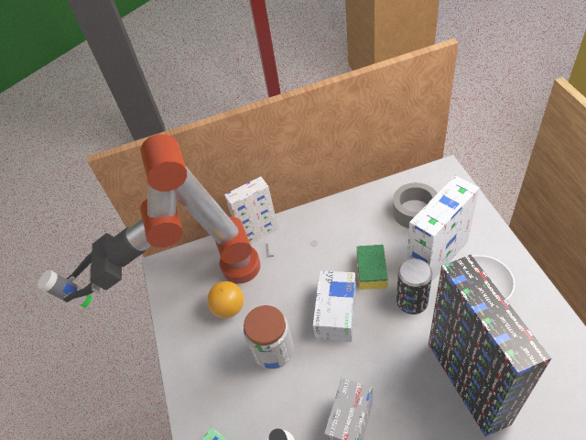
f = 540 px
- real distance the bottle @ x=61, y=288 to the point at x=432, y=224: 769 mm
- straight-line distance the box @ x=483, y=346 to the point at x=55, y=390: 1887 mm
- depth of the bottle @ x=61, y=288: 1101 mm
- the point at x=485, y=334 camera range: 823 mm
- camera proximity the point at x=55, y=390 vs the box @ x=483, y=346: the box @ x=483, y=346
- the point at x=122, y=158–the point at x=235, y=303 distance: 408 mm
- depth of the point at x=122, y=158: 1170 mm
